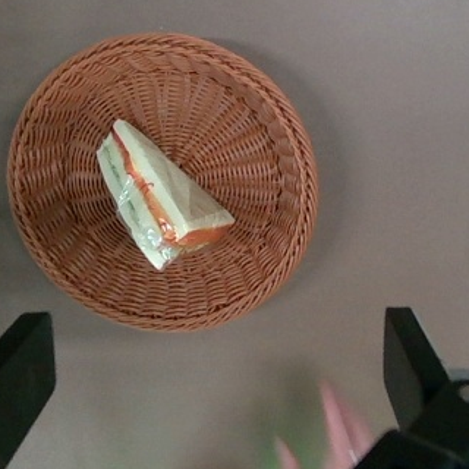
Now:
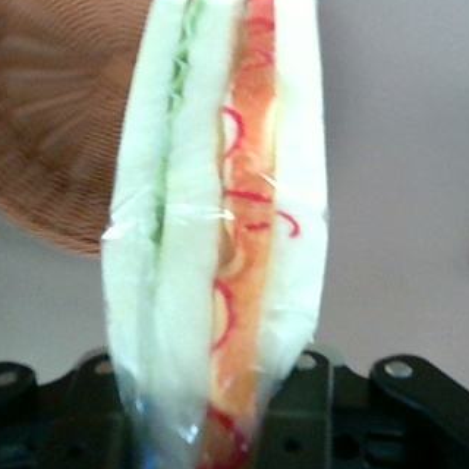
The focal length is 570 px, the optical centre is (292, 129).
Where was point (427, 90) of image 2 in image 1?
[408, 134]
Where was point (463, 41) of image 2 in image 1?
[427, 90]
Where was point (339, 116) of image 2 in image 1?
[345, 171]
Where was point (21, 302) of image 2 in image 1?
[123, 386]
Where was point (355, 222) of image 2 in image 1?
[380, 251]
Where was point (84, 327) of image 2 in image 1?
[180, 394]
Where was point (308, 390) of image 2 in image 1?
on the gripper
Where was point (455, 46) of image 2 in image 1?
[421, 95]
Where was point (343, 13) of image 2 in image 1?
[328, 92]
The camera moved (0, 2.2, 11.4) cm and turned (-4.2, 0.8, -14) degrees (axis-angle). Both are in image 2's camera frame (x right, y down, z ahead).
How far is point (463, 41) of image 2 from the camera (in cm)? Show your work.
In image 1: (427, 90)
Lens distortion: small
Corrected for the turn = (427, 90) rotated by (4.2, -0.8, 14) degrees = (430, 81)
Disparity in y = 81 - 41 = 40 px
Pixels from centre = 81 - 129 = -48 px
Depth = (focal length * move down - pixels from centre * move ahead) / disparity = (570 * 2.2 - (-48) * 11.4) / 40 = (1254 - (-547.2)) / 40 = 1801.2 / 40 = 45.0 cm
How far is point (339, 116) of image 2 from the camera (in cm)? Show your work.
In image 1: (345, 171)
Lens distortion: small
Corrected for the turn = (345, 171) rotated by (4.2, -0.8, 14) degrees = (330, 140)
Disparity in y = 140 - 116 = 24 px
Pixels from centre = 140 - 129 = 11 px
Depth = (focal length * move down - pixels from centre * move ahead) / disparity = (570 * 2.2 - 11 * 11.4) / 24 = (1254 - 125.4) / 24 = 1128.6 / 24 = 47.0 cm
